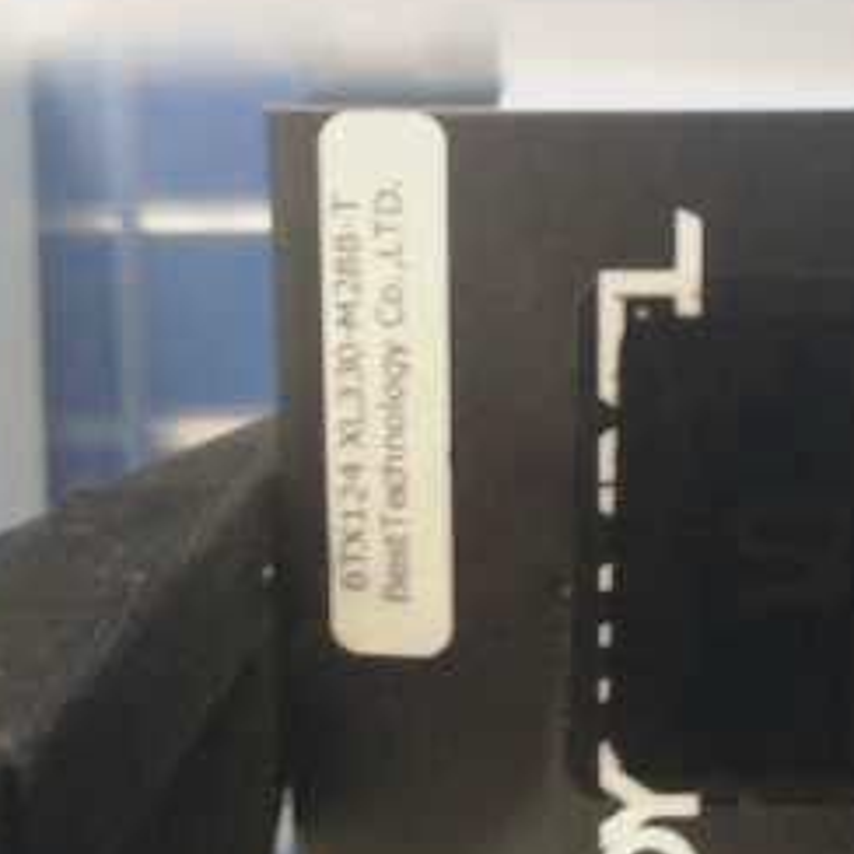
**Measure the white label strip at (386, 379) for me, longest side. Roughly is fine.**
0.03 meters

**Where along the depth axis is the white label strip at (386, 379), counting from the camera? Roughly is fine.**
0.14 meters

